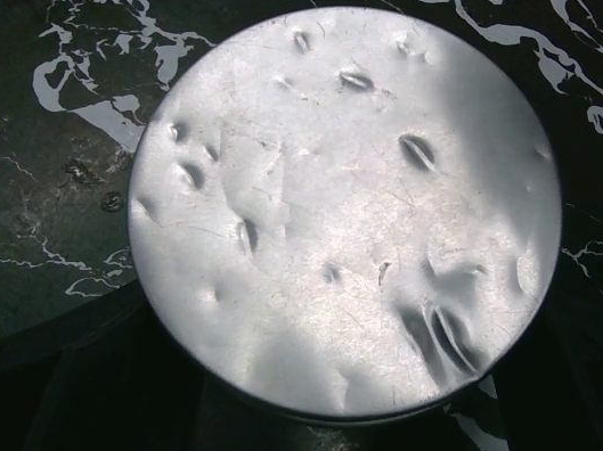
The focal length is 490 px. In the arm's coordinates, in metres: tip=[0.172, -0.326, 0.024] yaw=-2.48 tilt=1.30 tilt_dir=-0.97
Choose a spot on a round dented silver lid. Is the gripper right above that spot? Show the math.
Round dented silver lid: pixel (345, 210)
Where the gripper would land: (344, 262)
Gap right in the image ≈ -0.014 m
Gap up in the image ≈ -0.010 m (as if seen from straight overhead; perspective puts the point's pixel above the landing spot)
Image right, in the arm's axes = (cos(yaw), sin(yaw)) = (cos(-2.48), sin(-2.48)) = (-0.789, -0.614)
Image up, in the arm's axes = (-sin(yaw), cos(yaw)) = (0.614, -0.789)
Move = gap right × image right + gap up × image up = -0.014 × (-0.789, -0.614) + (-0.010) × (0.614, -0.789) = (0.005, 0.016) m
New position = tip + move = (0.172, -0.326) + (0.005, 0.016) = (0.177, -0.310) m
Distance to move = √(0.005² + 0.016²) = 0.017 m
Lined up (within 0.02 m)? 0.017 < 0.02, so yes
